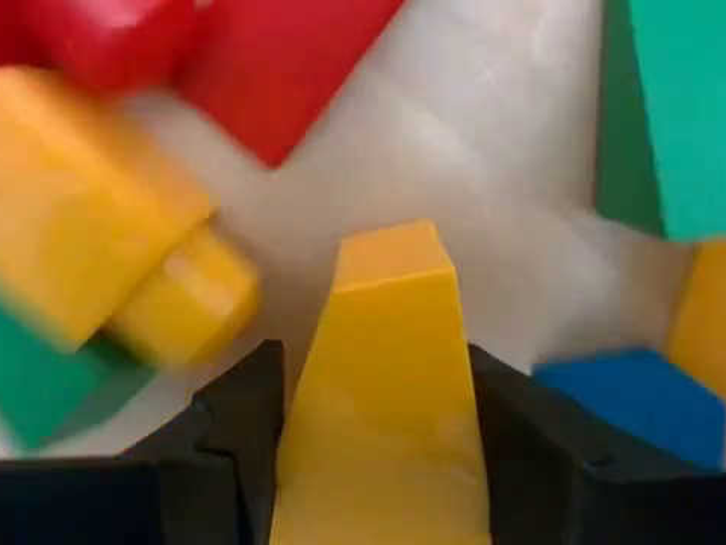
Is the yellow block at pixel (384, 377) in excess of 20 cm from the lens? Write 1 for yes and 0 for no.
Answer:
0
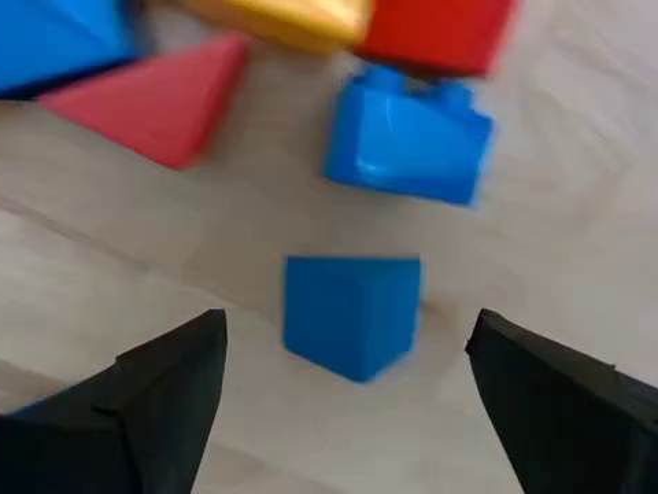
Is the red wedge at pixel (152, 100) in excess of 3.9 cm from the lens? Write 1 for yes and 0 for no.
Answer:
1
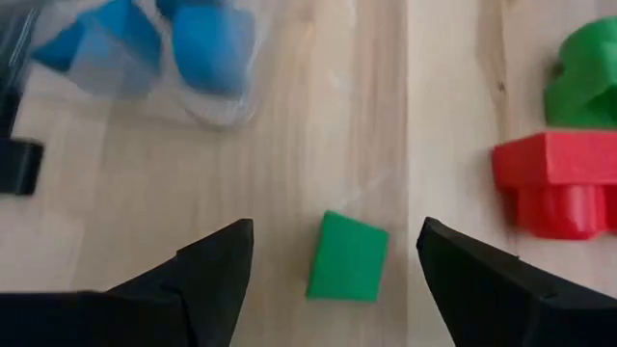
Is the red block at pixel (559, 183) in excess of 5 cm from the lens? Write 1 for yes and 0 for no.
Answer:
1
